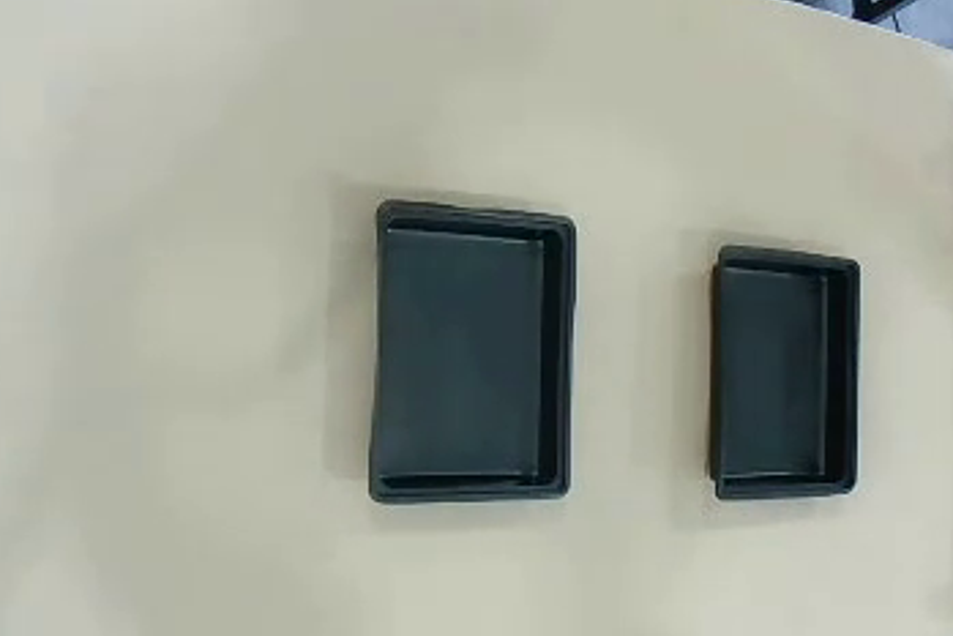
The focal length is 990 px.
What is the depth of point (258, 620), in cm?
61.2
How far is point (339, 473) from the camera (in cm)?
62.8
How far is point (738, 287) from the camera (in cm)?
74.5
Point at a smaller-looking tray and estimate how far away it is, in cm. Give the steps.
Pixel: (782, 429)
Opposite edges: (782, 496), (787, 253)
Size in pixels = √((787 − 782)² + (496 − 253)²) = 243 px
True size ≈ 18.8 cm
Distance from the camera = focal length × true size / size in pixels = 990 × 18.8 / 243 = 76.6 cm
